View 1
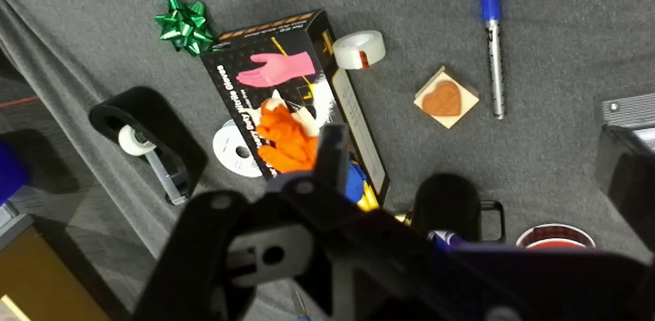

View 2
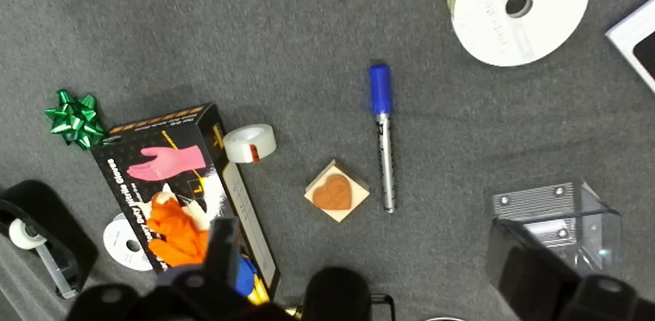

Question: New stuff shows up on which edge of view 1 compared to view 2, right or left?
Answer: left

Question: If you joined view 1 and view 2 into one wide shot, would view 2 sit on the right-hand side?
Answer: yes

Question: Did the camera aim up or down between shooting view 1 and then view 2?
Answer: up

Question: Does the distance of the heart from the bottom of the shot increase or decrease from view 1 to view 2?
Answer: decrease

